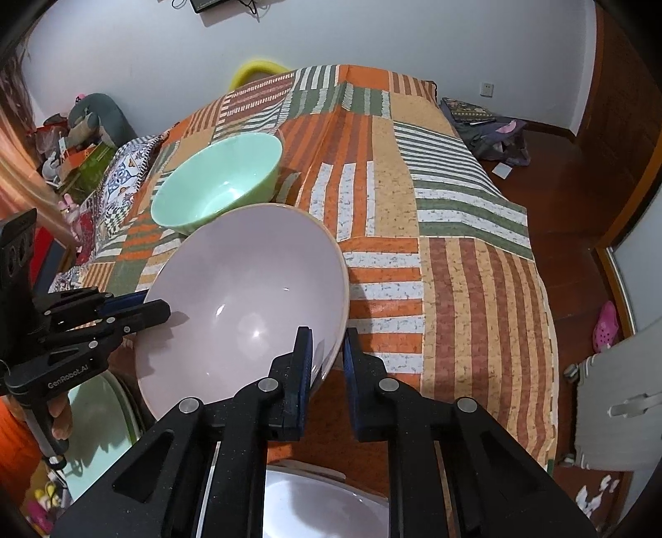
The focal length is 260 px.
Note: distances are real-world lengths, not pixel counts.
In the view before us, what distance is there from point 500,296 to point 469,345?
0.048 meters

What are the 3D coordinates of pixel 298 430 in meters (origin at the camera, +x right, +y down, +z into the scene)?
(-0.008, 0.046, 0.066)

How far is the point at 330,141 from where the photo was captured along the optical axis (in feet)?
0.974

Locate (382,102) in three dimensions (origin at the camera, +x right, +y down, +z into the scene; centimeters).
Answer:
(10.8, -31.9, 38.6)

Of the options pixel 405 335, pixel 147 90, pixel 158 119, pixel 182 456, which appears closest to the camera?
pixel 182 456

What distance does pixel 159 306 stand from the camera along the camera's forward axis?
0.519ft

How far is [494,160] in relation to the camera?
3.230 feet

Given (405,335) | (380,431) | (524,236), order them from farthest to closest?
1. (524,236)
2. (405,335)
3. (380,431)

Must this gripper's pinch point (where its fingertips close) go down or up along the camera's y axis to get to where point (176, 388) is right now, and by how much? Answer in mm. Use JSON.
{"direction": "down", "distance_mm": 40}

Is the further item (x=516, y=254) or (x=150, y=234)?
(x=150, y=234)

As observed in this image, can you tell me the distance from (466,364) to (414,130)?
36.4 centimetres

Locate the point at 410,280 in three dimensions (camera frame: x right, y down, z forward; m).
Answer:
(0.057, 0.003, 0.163)

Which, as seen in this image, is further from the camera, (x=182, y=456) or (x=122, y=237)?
(x=122, y=237)

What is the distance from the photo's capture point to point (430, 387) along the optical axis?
128 mm

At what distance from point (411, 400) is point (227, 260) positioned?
16.5 centimetres

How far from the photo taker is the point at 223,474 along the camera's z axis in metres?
0.043

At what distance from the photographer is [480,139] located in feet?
2.956

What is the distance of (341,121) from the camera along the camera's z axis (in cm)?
33.9

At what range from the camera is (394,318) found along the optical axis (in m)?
0.152

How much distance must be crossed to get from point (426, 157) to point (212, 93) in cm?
135.8

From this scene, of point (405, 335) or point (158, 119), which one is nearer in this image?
point (405, 335)

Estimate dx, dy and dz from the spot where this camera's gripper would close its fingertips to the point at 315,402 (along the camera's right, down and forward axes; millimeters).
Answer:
(-6, 39, 9)

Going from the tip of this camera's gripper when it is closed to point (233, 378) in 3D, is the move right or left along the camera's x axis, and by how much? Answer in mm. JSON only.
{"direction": "left", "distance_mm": 63}

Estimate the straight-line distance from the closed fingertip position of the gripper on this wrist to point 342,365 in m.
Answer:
0.025

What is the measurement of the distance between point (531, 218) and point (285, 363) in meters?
1.178

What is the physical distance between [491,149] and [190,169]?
4.124 ft

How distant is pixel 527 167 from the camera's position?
0.937 meters
